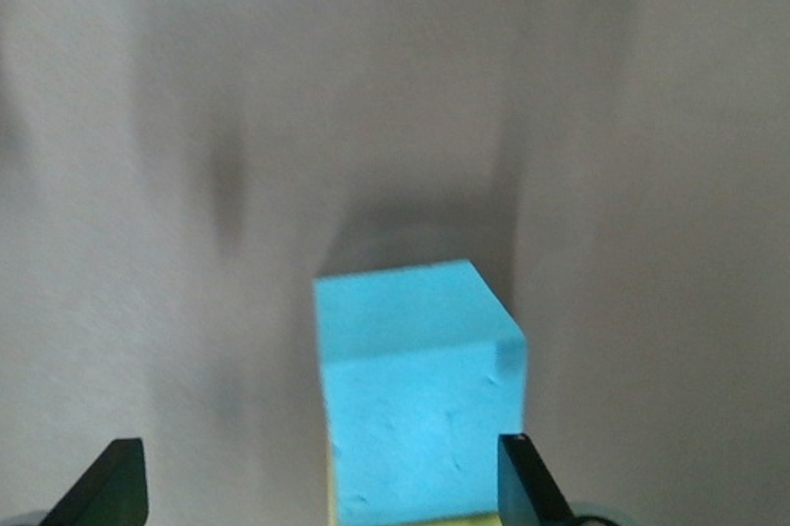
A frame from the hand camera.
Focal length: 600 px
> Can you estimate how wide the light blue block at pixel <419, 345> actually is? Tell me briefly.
Around 55 mm, I'd say.
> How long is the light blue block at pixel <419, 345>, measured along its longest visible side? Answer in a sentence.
I make the light blue block at pixel <419, 345> about 80 mm.
